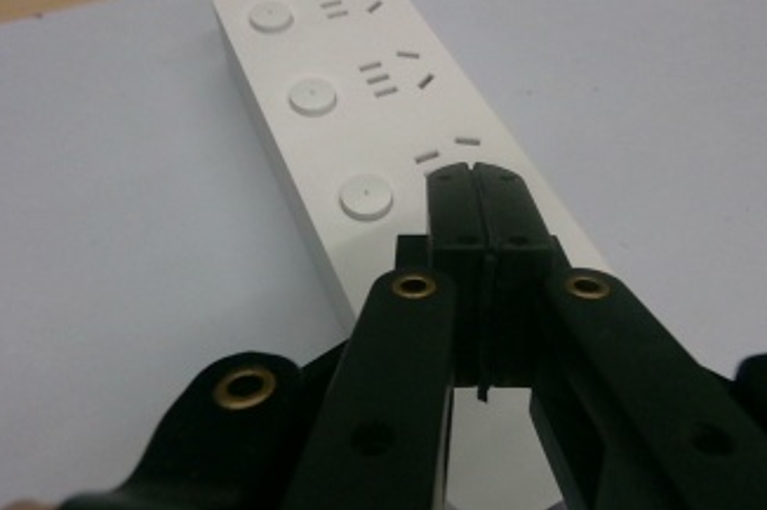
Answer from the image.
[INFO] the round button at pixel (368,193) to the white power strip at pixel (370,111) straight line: 0.033 m.
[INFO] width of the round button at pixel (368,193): 0.014 m.
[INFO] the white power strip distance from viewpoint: 0.159 m.
